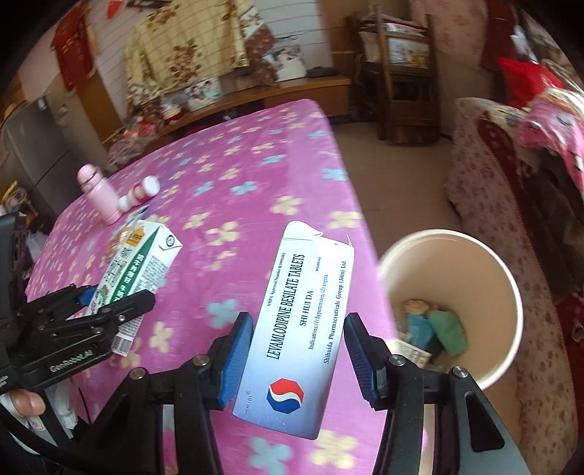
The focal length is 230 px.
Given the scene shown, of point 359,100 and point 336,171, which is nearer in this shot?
point 336,171

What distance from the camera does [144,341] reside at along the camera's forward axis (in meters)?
0.22

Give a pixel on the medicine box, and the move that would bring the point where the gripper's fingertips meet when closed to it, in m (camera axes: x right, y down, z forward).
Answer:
(295,329), offset (-0.001, -0.001, -0.022)

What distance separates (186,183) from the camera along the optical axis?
418mm

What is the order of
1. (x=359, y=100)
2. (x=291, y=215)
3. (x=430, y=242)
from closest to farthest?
(x=291, y=215) < (x=430, y=242) < (x=359, y=100)

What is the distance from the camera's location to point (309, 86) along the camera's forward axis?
1078 mm

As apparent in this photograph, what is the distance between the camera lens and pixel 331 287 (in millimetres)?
120

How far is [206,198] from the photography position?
0.36 metres

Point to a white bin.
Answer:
(500, 285)

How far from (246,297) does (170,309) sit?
0.10 meters

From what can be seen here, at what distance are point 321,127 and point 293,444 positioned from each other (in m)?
0.56

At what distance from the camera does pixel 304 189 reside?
0.32 meters

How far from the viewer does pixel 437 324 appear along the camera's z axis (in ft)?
1.39

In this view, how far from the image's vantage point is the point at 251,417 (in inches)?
3.36

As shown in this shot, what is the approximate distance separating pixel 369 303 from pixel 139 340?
273 millimetres

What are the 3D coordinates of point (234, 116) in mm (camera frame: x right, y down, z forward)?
(-427, -983, 1292)

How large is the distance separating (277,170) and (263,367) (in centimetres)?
33.4

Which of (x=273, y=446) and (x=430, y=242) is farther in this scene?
(x=430, y=242)

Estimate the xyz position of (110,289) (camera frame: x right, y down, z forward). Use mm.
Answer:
(-155, 26, 138)
